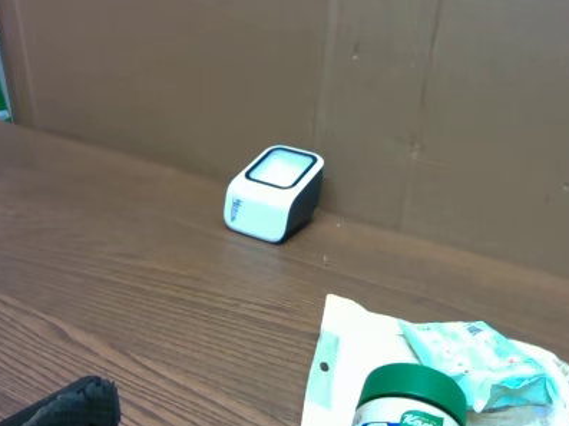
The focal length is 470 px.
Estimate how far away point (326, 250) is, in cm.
57.5
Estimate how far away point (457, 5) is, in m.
0.53
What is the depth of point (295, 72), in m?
0.64
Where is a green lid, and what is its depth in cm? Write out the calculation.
Pixel: (399, 379)
Edges: (365, 380), (466, 403)
Size in the image = √((466 − 365)² + (403 − 380)²) = 104 px
True size ≈ 6.1 cm
Distance = focal length × true size ÷ size in the image = 470 × 6.1 ÷ 104 = 27.6 cm
